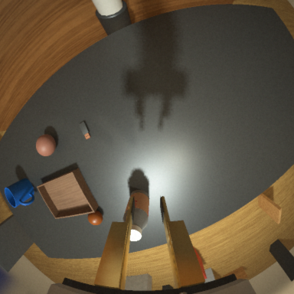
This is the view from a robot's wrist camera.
How far do the arm's fingertips sit from the tray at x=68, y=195? Answer in a sentence.
Right now, the tray is 300 mm from the gripper tips.

How far do the arm's fingertips sit from the bottle? Answer in a sentence.
Right now, the bottle is 91 mm from the gripper tips.

How far do the arm's fingertips sit from the mug? Answer in a sentence.
Right now, the mug is 433 mm from the gripper tips.

How far do the arm's fingertips sit from the plug? Answer in a sentence.
Right now, the plug is 227 mm from the gripper tips.

How far do the arm's fingertips sit from the ball at x=95, y=217? Answer in a sentence.
Right now, the ball at x=95, y=217 is 230 mm from the gripper tips.

